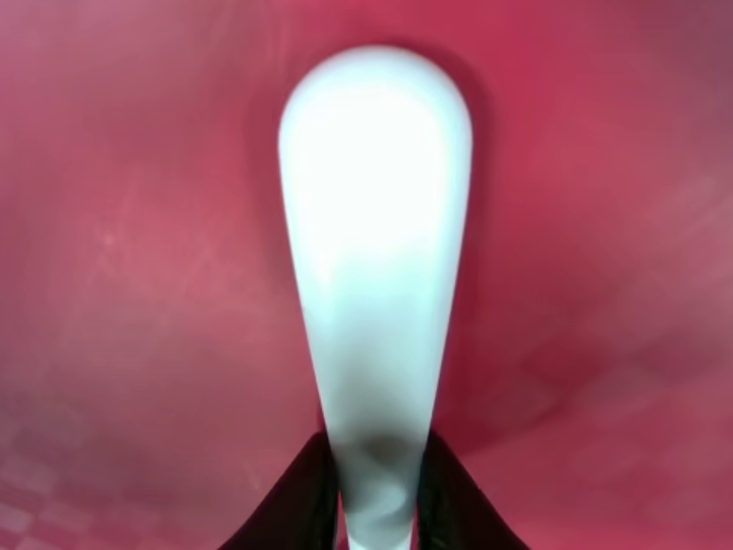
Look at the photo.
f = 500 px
What's the spatial distance between the surface at <223, 310> and the surface at <503, 182>? Reply in plain English.
It's about 4.9 cm.
what is distance of the surface at <312, 278> to the camera
Reply in plain English.
Around 7.1 cm.
Which of the white plastic fork at <373, 229> and the surface at <61, 327> is at the front, depth-wise? Reply in plain English.
Looks like the white plastic fork at <373, 229>.
What's the straight distance from the white plastic fork at <373, 229> over to the surface at <61, 327>? Reply in plain English.
About 6.1 cm apart.
